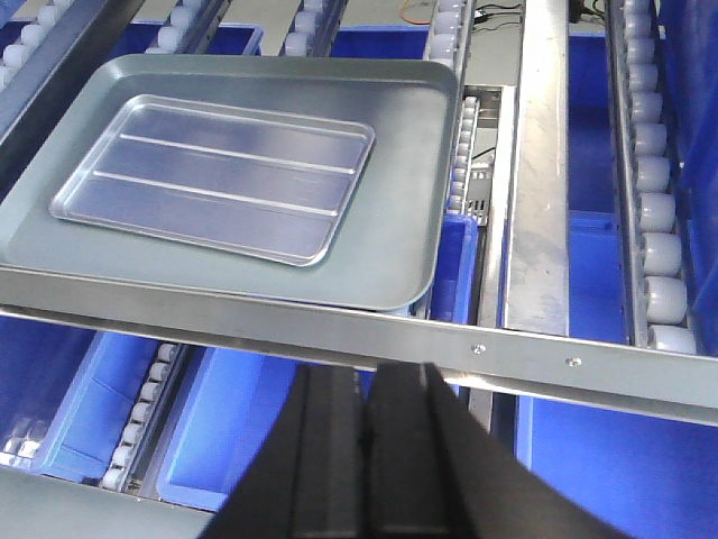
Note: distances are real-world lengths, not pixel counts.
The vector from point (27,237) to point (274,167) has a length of 20.8 cm.
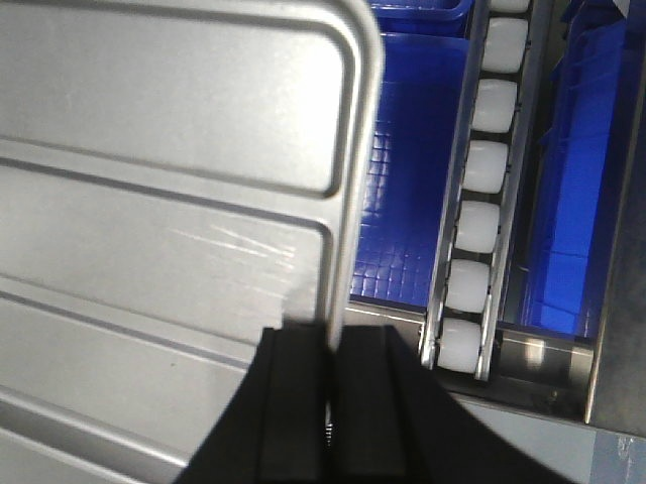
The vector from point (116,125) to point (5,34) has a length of 4.2 cm.
